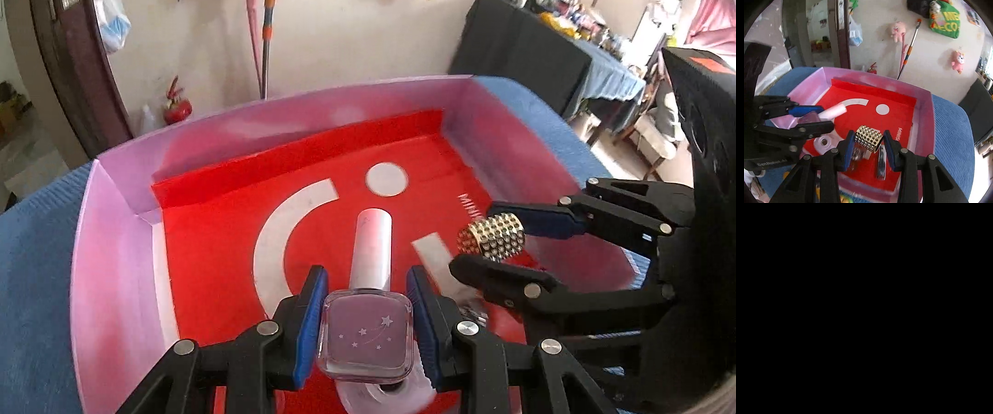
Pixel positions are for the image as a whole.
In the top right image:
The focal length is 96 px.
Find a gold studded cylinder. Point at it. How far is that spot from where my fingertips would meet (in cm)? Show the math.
Where the fingertips would meet: pixel (869, 134), depth ≈ 12.9 cm
Gold studded cylinder: pixel (868, 140), depth ≈ 10.1 cm
Forward = object depth - fingertip depth = 10.1 - 12.9 = -2.8 cm
Right of the fingertips ≈ -0.1 cm
Down from the fingertips ≈ -0.2 cm
Total distance = √(forward² + right² + down²) = √((-2.8)² + (-0.1)² + (-0.2)²) = 2.8 cm
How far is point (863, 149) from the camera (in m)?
0.147
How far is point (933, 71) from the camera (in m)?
0.847
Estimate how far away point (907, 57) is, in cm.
77.0
